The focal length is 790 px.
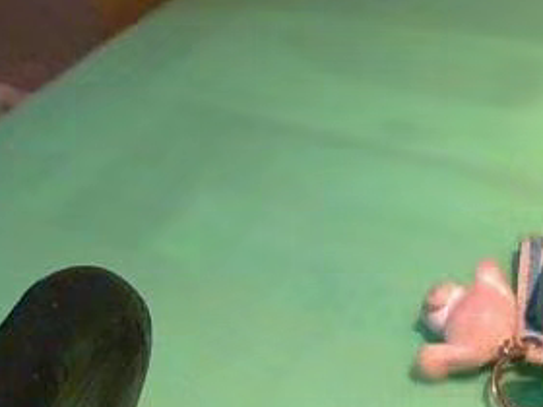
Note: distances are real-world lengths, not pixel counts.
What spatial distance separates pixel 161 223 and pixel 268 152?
7.2 cm

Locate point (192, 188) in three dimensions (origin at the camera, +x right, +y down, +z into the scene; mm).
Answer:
(-40, -7, 422)

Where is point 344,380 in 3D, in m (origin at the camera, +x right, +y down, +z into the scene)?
(0.029, 0.068, 0.298)

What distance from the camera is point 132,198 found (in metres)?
0.428

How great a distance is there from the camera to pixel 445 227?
35.2cm

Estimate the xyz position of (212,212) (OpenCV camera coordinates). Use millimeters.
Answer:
(-29, 5, 403)

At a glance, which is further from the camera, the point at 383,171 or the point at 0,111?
the point at 0,111

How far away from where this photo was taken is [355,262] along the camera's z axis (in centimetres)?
34.8

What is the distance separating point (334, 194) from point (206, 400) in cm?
12.8

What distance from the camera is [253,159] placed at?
430 millimetres

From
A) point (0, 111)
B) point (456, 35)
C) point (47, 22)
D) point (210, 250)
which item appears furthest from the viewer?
point (0, 111)

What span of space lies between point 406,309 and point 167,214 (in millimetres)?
147

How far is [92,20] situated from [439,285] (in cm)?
40.5

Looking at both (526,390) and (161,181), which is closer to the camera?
(526,390)

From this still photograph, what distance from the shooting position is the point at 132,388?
3.80 inches

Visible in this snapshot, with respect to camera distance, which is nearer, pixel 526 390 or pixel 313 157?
pixel 526 390

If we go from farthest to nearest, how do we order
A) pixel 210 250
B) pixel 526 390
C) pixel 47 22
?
pixel 47 22, pixel 210 250, pixel 526 390

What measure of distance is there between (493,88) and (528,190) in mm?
95

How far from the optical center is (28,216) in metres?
0.438

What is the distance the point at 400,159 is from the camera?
0.400 m

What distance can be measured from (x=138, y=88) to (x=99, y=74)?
0.142 feet

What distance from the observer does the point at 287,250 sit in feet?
1.198

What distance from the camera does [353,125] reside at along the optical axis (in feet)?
1.429
